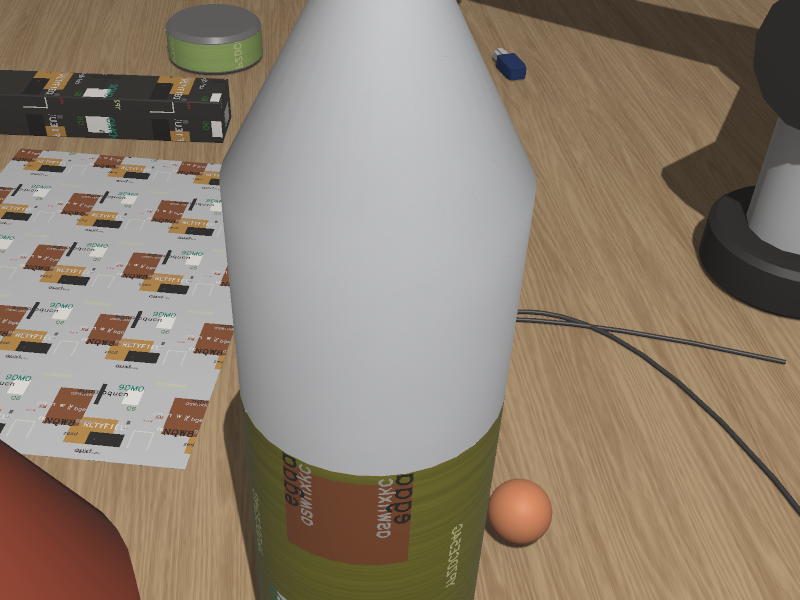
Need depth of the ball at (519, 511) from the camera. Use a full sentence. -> The camera is separated from the ball at (519, 511) by 42.4 centimetres.
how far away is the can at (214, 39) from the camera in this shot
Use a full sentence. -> The image puts the can at (214, 39) at a depth of 80.1 centimetres.
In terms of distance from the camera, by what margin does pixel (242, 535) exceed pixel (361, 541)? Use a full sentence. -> Along the optical axis, pixel (242, 535) is offset behind pixel (361, 541) by 14.8 centimetres.
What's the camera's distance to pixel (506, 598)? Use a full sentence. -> From where the picture was taken, pixel (506, 598) is about 42.0 centimetres away.
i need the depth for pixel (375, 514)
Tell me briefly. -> In camera coordinates, pixel (375, 514) has a depth of 28.4 centimetres.
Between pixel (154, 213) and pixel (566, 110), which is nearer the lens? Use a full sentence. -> Weighing pixel (566, 110) against pixel (154, 213) for camera distance, the nearer is pixel (154, 213).
